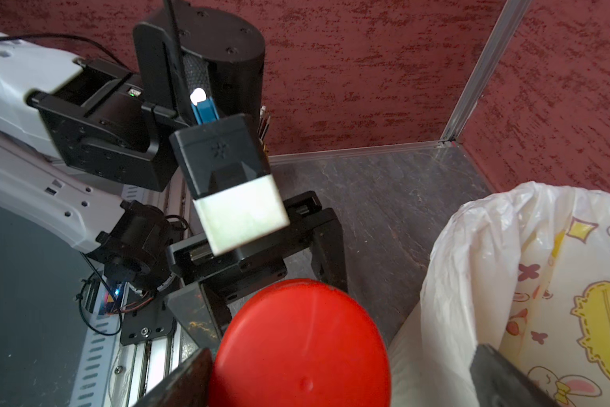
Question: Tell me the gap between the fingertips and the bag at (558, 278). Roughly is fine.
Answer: 28 centimeters

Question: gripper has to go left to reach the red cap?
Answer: yes

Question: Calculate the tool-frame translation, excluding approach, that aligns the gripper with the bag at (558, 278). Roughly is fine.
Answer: 22 centimeters right, 9 centimeters down

